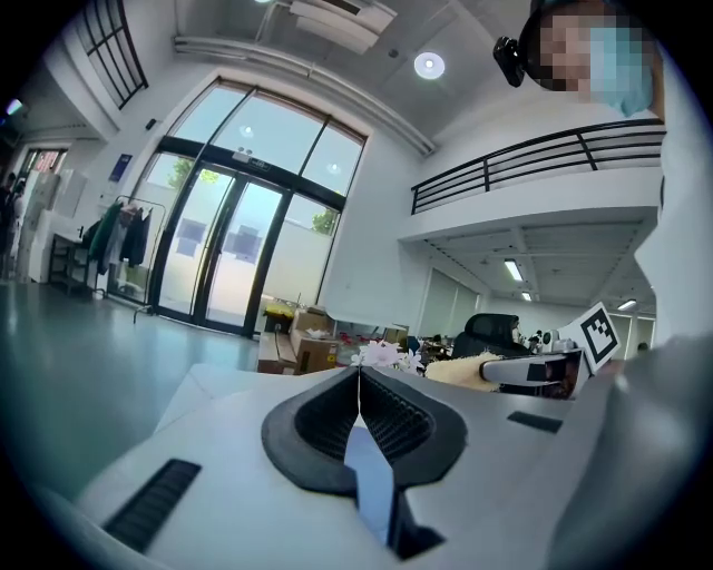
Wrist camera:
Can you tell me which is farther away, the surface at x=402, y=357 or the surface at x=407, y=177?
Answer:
surface at x=407, y=177
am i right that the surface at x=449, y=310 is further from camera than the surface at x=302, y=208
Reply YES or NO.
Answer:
YES
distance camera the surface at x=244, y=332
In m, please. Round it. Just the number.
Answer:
2.2
